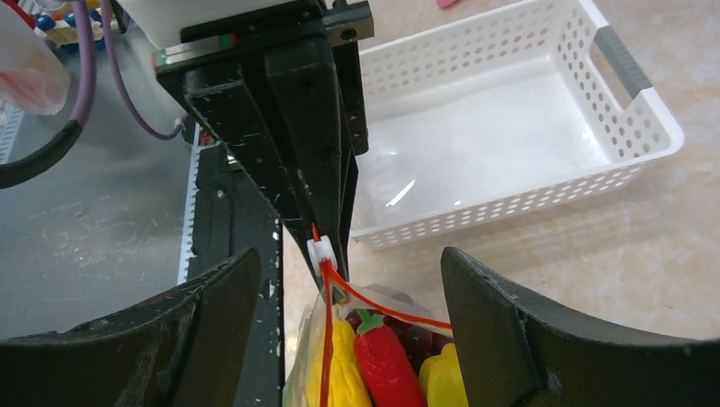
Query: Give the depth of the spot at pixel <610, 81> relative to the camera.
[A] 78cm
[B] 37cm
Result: B
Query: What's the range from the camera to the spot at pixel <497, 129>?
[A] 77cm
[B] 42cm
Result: B
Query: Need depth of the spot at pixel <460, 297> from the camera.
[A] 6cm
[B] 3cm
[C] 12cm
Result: C
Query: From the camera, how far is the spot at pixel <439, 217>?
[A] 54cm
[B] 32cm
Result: B
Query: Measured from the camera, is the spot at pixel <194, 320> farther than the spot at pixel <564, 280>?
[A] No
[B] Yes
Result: A
